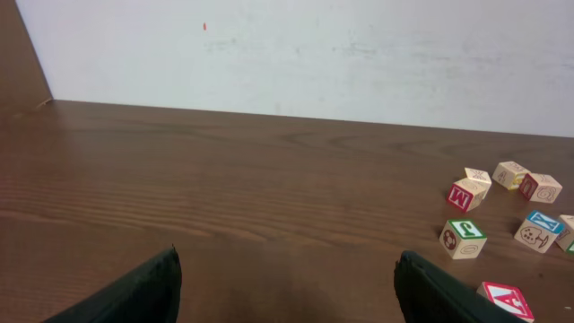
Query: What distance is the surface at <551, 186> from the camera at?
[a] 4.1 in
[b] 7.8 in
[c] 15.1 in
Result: [c] 15.1 in
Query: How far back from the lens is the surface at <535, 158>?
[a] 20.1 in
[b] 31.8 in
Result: [a] 20.1 in
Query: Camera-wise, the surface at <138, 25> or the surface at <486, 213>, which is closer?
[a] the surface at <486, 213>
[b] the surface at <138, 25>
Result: [a] the surface at <486, 213>
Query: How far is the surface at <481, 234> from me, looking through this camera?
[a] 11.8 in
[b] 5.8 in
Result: [a] 11.8 in
